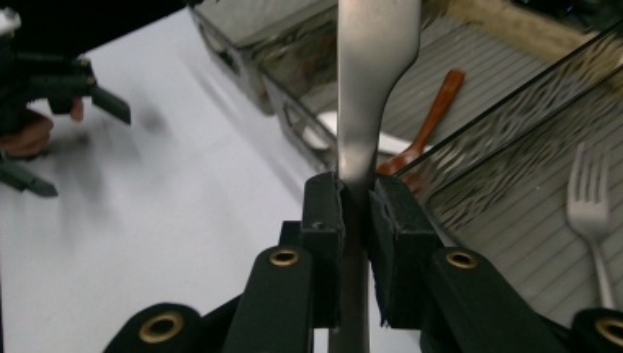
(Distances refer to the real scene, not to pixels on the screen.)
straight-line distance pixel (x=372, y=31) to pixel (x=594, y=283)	222 millimetres
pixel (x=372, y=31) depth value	89 millimetres
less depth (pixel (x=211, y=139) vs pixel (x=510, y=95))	pixel (x=510, y=95)
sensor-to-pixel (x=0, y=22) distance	276 millimetres
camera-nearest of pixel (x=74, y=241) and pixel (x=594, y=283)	pixel (x=594, y=283)
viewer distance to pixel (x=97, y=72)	472 millimetres
